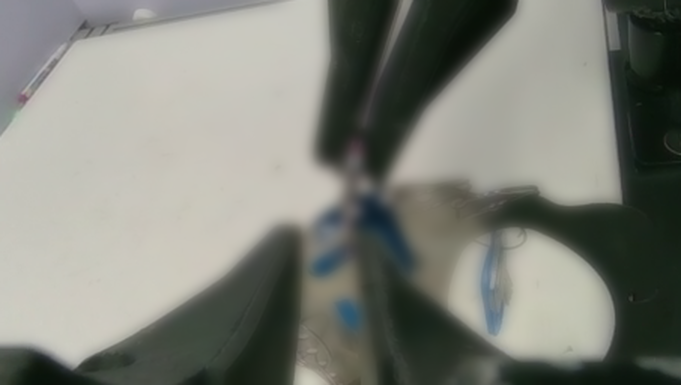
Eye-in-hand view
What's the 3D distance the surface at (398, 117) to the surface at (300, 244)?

They're about 4 centimetres apart.

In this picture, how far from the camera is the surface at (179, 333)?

It's 8 centimetres away.

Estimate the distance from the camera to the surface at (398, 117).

It's 15 centimetres away.

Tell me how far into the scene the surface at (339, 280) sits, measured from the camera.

It's roughly 16 centimetres from the lens.

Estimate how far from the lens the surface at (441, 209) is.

Close to 16 centimetres.

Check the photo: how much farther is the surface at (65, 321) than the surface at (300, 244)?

By about 42 centimetres.

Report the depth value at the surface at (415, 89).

I'd estimate 15 centimetres.

